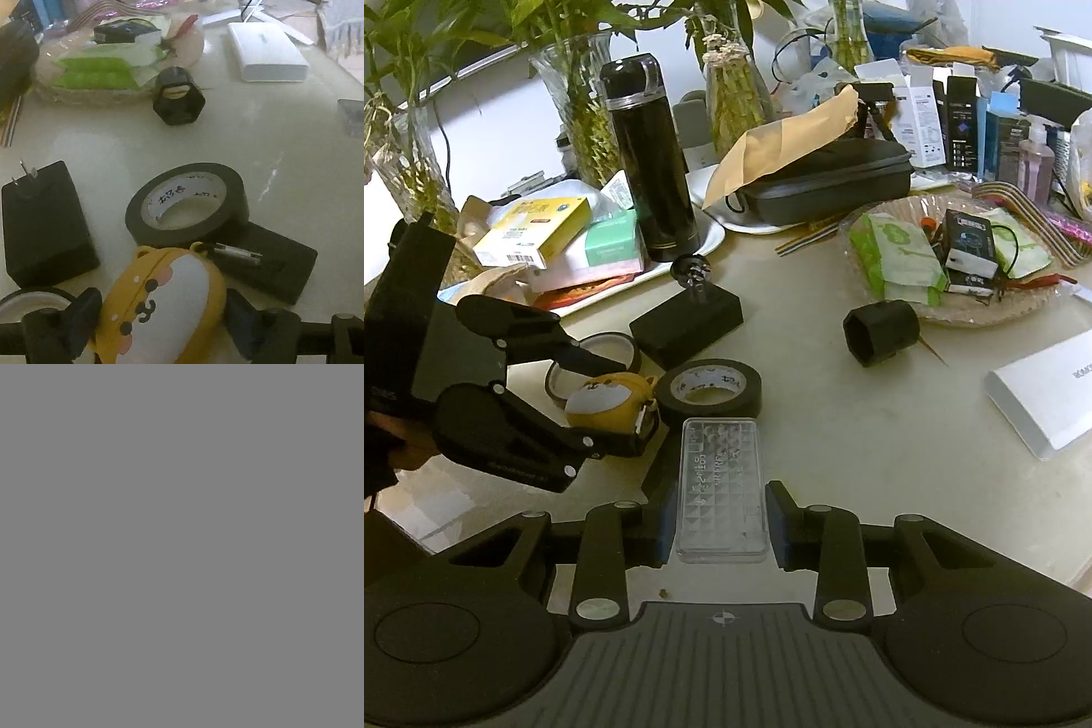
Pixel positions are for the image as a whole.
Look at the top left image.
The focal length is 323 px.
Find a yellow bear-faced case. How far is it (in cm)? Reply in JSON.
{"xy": [164, 313], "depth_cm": 12.0}
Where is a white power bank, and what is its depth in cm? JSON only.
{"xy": [269, 52], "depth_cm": 31.8}
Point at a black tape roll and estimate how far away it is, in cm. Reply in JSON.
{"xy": [186, 203], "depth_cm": 21.4}
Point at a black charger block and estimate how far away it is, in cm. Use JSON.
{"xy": [45, 223], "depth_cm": 19.2}
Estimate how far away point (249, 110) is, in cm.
28.5
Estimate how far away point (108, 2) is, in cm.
41.0
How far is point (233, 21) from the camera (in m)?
0.43
